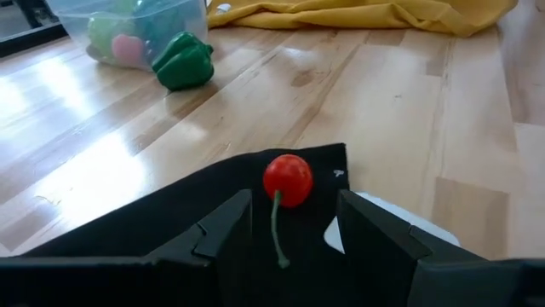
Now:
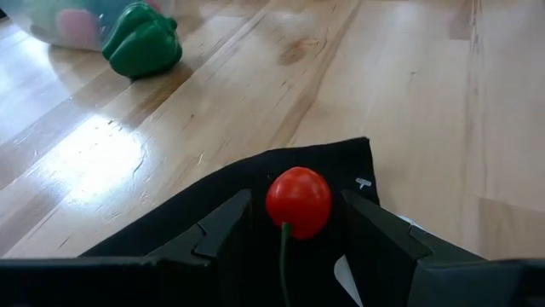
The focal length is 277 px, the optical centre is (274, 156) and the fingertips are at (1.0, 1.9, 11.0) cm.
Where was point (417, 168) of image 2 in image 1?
[392, 159]
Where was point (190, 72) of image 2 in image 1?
[219, 88]
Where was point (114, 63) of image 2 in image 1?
[160, 75]
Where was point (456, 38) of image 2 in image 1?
[431, 75]
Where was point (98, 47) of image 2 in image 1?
[143, 65]
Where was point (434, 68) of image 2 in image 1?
[413, 94]
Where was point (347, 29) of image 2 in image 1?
[348, 64]
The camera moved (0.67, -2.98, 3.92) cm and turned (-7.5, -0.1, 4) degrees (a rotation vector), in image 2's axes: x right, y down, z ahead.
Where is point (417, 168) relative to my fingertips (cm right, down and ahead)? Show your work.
Same point in image 1: (392, 159)
Lens distortion: small
Without the rotation = (392, 159) rotated by (7.5, 0.1, -4) degrees = (392, 114)
Disparity in y = 114 − 168 = -54 px
Pixels from centre = 114 − 156 = -42 px
Depth = (focal length × move down − pixels from centre × move ahead) ÷ disparity = (277 × (-2.98) − (-42) × 3.92) ÷ (-54) = (-825.46 − (-164.64)) ÷ (-54) = -660.82 ÷ (-54) = 12.2 cm
Right of the camera = (x − centre x) × depth ÷ focal length = (417 − 274) × 12.2 ÷ 277 = 6.3 cm
Down from the camera = (y − centre y) × depth ÷ focal length = (168 − 156) × 12.2 ÷ 277 = 0.5 cm
Offset = (right, down, depth) − fingertips = (6.3, 0.5, 12.2) − (1.0, 1.9, 11.0) = (5.3, -1.4, 1.2) cm
Between the fingers? no
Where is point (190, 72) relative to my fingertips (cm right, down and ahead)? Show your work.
Same point in image 1: (219, 88)
Lens distortion: small
Without the rotation = (219, 88) rotated by (7.5, 0.1, -4) degrees = (211, 52)
Disparity in x = 211 − 190 = 21 px
Pixels from centre = 211 − 274 = -63 px
Depth = (focal length × move right − pixels from centre × move ahead) ÷ disparity = (277 × 0.67 − (-63) × 3.92) ÷ 21 = (185.59 − (-246.96)) ÷ 21 = 432.55 ÷ 21 = 20.6 cm
Right of the camera = (x − centre x) × depth ÷ focal length = (190 − 274) × 20.6 ÷ 277 = -6.2 cm
Down from the camera = (y − centre y) × depth ÷ focal length = (72 − 156) × 20.6 ÷ 277 = -6.2 cm
Offset = (right, down, depth) − fingertips = (-6.2, -6.2, 20.6) − (1.0, 1.9, 11.0) = (-7.2, -8.1, 9.6) cm
Between the fingers? no
